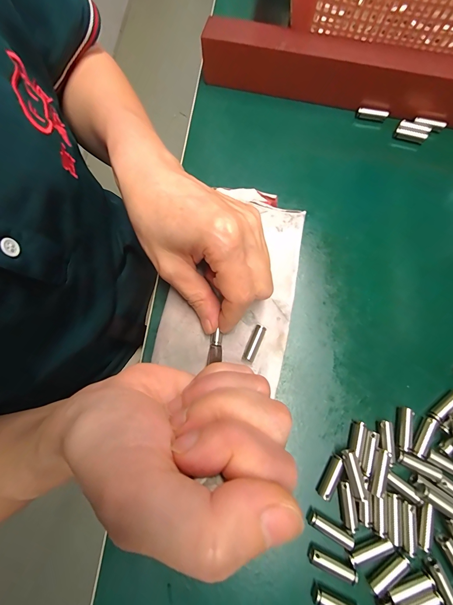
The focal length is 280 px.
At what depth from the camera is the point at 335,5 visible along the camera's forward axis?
221 mm

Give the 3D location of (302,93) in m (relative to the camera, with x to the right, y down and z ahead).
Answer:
(0.068, -0.186, 0.250)

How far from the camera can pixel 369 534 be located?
0.157 meters

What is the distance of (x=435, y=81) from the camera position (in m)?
0.215

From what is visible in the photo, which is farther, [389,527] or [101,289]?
[101,289]

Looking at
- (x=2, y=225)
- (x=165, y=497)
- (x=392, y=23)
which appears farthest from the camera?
(x=392, y=23)

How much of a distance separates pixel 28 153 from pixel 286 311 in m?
0.181

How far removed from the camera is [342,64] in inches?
8.66

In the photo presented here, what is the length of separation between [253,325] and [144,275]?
7.64 inches

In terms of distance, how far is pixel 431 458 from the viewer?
16.6 cm

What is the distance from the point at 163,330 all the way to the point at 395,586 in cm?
19.1

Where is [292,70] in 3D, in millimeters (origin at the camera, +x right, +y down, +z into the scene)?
(55, -193, 235)

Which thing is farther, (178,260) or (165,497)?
(178,260)

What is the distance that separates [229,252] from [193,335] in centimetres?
7.0

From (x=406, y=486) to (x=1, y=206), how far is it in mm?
275

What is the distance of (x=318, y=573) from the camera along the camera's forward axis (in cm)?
15.7

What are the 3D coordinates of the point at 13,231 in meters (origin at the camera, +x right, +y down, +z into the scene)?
(-0.121, -0.040, 0.160)

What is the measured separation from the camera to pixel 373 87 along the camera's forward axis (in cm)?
23.1

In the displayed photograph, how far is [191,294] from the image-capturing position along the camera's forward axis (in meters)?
0.177

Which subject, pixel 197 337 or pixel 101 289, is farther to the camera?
pixel 101 289

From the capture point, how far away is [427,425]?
171mm

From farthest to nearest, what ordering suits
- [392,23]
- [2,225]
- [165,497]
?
[392,23] > [2,225] > [165,497]

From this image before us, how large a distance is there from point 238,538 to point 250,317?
0.454 ft
